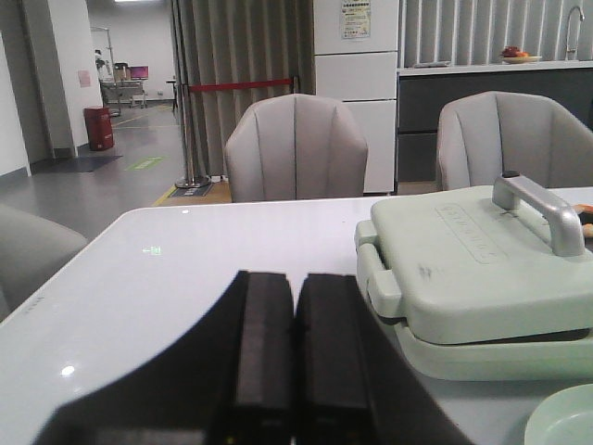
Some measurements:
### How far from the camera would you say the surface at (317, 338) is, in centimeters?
8.7 cm

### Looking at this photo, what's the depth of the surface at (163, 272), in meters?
0.650 m

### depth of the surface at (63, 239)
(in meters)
0.745 m

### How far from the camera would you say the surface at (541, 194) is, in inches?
16.4 in

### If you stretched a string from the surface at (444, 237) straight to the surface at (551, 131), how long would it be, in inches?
44.5 in

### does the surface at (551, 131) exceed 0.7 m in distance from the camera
Yes

